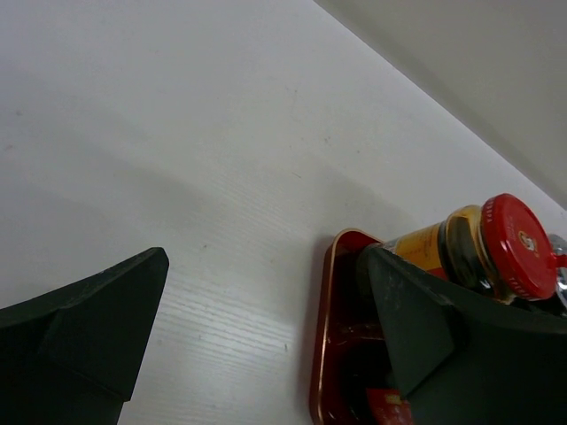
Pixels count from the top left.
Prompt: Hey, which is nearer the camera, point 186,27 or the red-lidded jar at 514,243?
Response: the red-lidded jar at 514,243

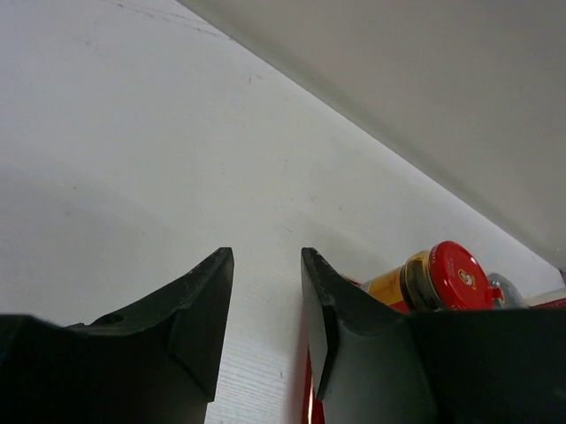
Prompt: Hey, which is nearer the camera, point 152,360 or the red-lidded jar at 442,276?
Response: point 152,360

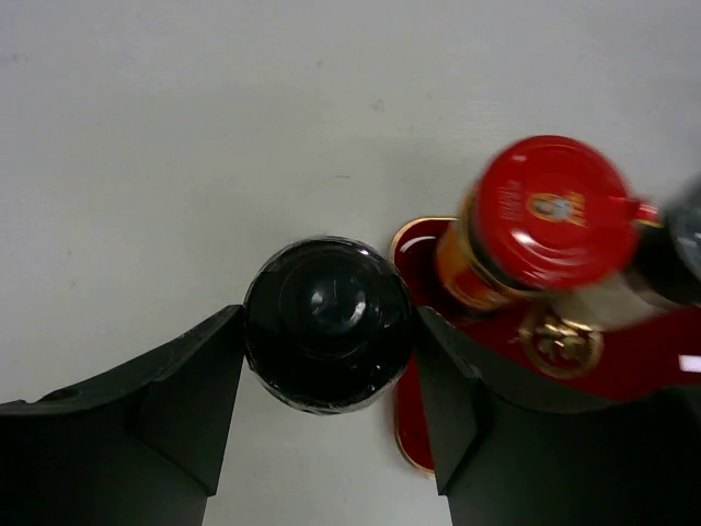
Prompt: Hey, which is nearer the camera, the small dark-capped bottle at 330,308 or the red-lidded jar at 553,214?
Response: the small dark-capped bottle

